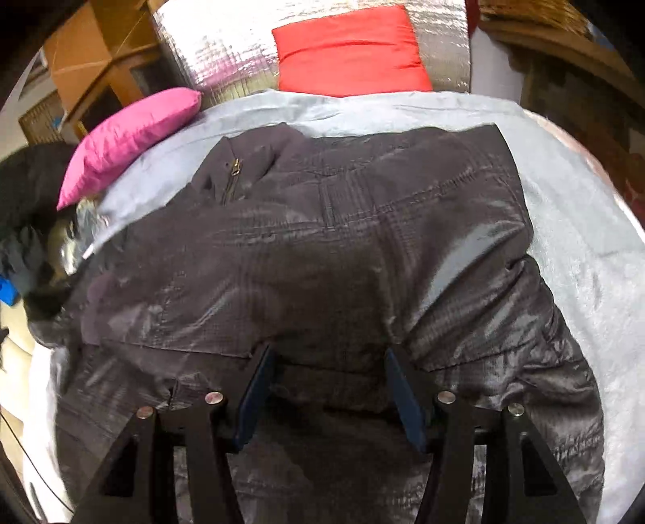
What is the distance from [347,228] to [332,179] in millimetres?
56

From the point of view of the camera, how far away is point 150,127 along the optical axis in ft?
0.982

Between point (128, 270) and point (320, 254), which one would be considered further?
point (128, 270)

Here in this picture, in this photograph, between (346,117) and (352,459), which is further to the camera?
(346,117)

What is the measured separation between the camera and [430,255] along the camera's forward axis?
0.123 meters

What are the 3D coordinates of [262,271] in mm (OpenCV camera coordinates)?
(-39, -7, 146)

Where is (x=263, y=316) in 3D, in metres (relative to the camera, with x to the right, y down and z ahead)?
(-0.035, 0.018, 0.133)

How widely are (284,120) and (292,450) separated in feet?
1.471

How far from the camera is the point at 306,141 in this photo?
25.2 centimetres

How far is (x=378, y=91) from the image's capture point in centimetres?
42.7

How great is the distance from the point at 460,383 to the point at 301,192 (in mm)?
163

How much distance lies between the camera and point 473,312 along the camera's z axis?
10.8 centimetres

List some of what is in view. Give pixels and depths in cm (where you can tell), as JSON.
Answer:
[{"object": "pale grey blanket", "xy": [564, 242]}, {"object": "dark grey quilted jacket", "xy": [323, 242], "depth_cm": 14.7}]

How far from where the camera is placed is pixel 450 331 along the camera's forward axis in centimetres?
10.9

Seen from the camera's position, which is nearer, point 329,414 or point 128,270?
point 329,414

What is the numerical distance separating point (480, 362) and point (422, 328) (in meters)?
0.036

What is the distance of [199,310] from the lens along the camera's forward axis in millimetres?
148

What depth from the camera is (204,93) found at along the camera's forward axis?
0.627 m
